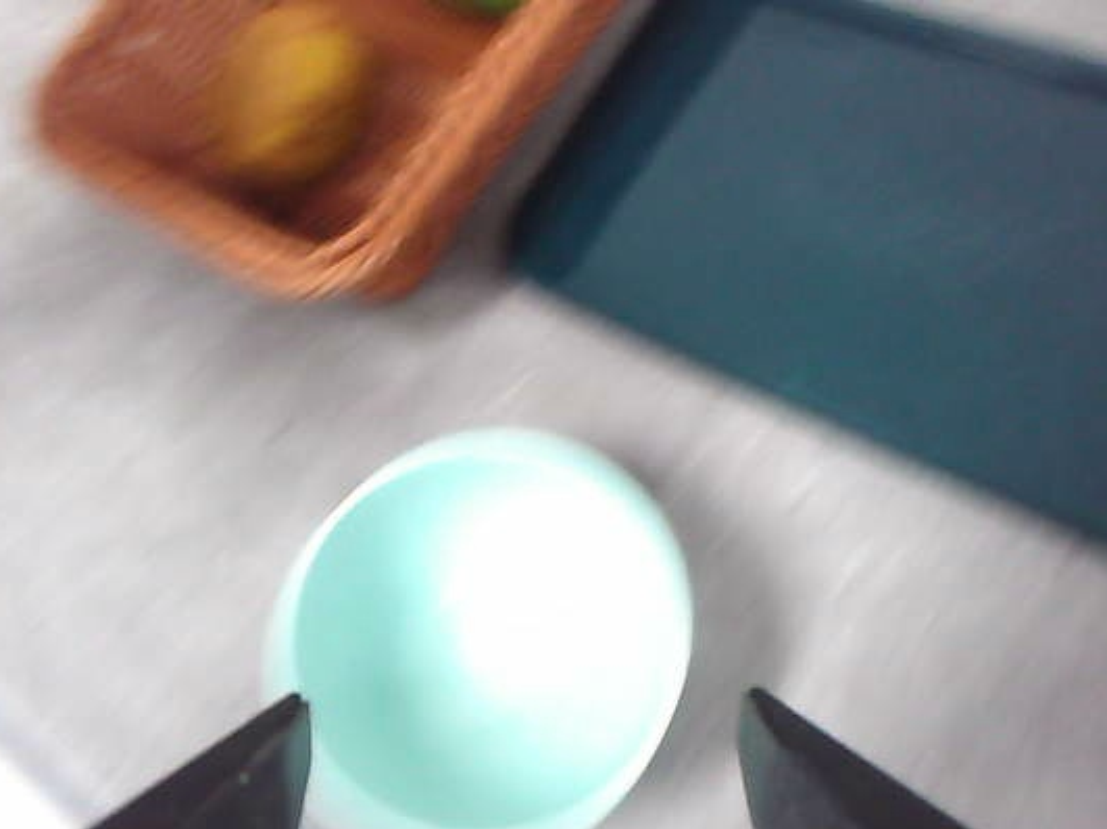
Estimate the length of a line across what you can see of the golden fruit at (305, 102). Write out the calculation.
Actual size ≈ 5.9 cm
Edge pixels: (220, 74), (362, 122)
Size in the image = √((362 − 220)² + (122 − 74)²) = 150 px
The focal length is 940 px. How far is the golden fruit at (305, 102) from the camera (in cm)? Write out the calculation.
Distance = focal length × actual size / size in the image = 940 × 5.9 / 150 = 37.0 cm
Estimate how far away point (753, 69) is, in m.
0.358
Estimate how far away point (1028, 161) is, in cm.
31.5
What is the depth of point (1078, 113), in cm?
31.6
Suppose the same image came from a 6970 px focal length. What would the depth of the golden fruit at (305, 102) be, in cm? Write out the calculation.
Distance = focal length × actual size / size in the image = 6970 × 5.9 / 150 = 274.2 cm
